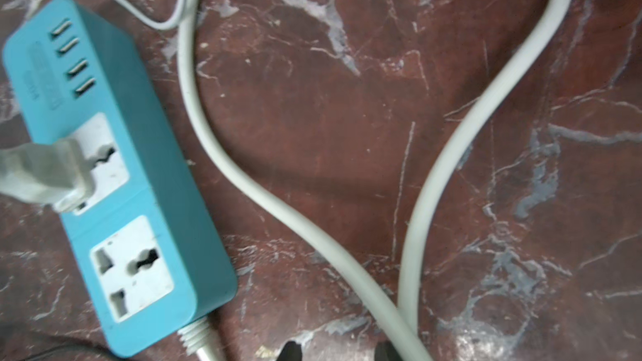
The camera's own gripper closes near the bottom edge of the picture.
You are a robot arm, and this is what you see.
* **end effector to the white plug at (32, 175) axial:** 3.8 centimeters
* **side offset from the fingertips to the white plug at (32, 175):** left: 12.1 centimeters
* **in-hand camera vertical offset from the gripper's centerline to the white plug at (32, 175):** up: 4.5 centimeters
